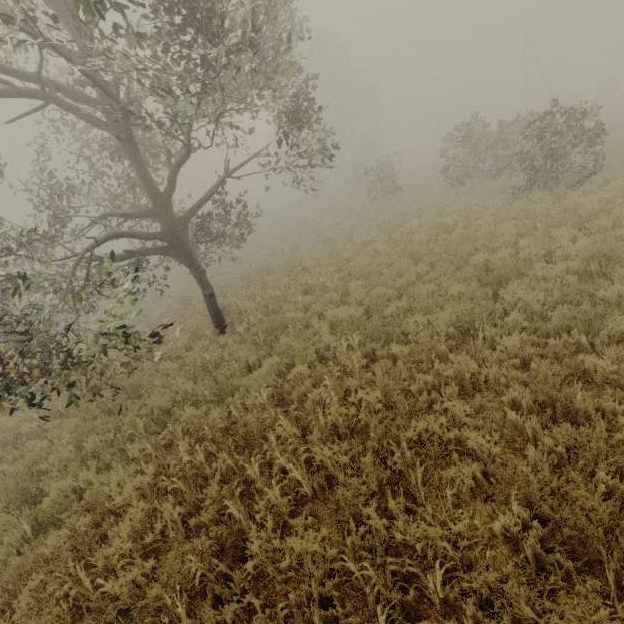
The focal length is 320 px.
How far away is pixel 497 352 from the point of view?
517cm

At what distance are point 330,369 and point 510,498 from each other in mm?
3554

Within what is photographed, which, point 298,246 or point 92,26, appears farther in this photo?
point 298,246

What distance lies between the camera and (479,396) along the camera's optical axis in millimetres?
4906

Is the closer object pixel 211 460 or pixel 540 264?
pixel 211 460

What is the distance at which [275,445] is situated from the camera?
13.9 feet

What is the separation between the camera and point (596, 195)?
929 cm

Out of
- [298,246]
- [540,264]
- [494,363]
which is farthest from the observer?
[298,246]

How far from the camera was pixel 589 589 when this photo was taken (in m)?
2.60

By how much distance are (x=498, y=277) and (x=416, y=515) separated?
643cm

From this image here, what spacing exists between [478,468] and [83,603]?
4.98m

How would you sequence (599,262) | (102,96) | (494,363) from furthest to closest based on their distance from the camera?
(102,96), (599,262), (494,363)

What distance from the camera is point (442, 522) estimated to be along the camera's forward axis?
3.51m

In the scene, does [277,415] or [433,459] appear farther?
[277,415]

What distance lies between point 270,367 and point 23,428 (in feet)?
21.7

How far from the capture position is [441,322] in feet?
20.7

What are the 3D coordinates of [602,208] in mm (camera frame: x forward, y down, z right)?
(8915, -2856, 7999)

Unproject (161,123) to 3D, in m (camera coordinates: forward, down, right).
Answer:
(6.57, -3.84, -3.09)

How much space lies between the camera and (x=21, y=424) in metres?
8.25

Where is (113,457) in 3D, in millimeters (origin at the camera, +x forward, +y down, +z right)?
(6408, 2937, -3984)

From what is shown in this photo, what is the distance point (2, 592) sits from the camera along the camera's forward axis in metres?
4.40

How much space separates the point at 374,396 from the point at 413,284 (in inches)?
174

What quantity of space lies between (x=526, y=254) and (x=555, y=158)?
274 inches
